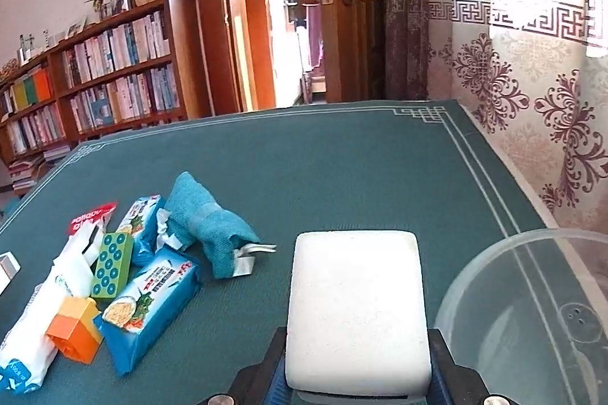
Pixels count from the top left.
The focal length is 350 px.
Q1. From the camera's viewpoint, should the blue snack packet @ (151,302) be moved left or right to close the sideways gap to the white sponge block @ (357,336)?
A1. right

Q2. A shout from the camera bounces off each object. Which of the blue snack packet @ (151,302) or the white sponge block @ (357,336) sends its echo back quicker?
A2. the white sponge block

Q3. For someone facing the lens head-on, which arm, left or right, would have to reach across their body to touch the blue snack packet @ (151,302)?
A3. left

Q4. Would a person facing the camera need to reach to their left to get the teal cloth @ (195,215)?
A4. no

